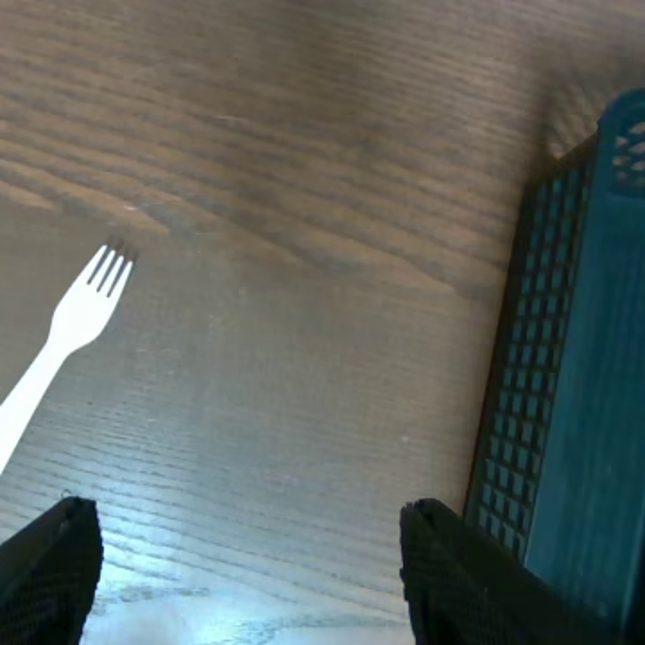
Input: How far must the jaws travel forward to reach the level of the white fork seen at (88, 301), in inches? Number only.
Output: 8.2
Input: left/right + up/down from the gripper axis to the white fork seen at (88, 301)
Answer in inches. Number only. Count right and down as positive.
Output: (-3.2, 2.1)
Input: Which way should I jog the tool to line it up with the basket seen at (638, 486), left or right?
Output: right
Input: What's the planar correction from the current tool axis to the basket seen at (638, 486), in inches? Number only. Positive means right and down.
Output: (8.7, 5.9)
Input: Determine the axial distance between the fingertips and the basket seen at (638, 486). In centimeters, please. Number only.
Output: 17.7
